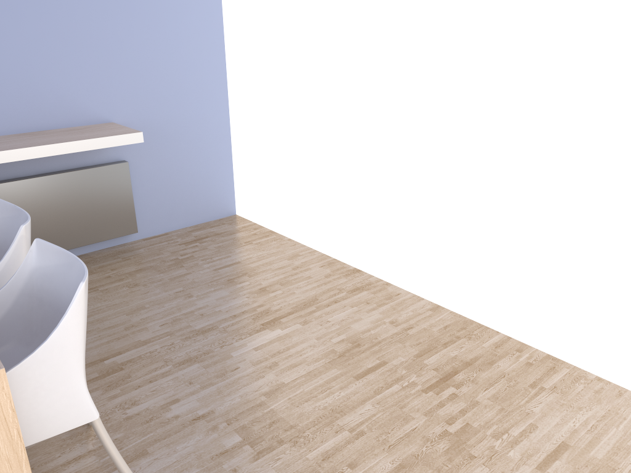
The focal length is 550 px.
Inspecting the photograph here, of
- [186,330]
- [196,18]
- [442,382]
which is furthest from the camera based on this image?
[196,18]

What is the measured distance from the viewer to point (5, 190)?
318 cm

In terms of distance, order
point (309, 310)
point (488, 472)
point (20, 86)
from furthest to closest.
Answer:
point (20, 86)
point (309, 310)
point (488, 472)

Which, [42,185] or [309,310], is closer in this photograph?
[309,310]

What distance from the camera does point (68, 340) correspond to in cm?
148

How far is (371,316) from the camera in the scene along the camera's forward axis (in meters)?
2.85

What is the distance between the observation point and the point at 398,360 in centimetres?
248

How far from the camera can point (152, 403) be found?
2.22m

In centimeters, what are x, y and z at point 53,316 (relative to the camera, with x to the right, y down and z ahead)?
(-86, 26, 179)

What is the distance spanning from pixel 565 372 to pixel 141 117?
2.95 metres

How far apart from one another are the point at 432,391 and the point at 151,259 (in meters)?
2.08

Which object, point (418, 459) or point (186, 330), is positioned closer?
point (418, 459)

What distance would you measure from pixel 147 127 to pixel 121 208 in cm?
58

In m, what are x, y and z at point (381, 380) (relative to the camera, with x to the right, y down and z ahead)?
(0.28, 0.62, 2.34)

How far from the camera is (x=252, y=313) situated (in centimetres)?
290

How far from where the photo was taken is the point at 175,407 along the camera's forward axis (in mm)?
2193

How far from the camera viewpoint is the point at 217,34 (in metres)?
3.86

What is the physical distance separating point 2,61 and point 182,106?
1.13 metres

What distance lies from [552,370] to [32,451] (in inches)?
83.2

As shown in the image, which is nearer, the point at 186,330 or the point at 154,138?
the point at 186,330

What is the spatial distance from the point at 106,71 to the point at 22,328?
7.01 ft

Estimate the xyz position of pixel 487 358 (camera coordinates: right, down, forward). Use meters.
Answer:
(0.78, 0.55, 2.49)

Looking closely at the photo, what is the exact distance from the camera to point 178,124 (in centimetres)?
386
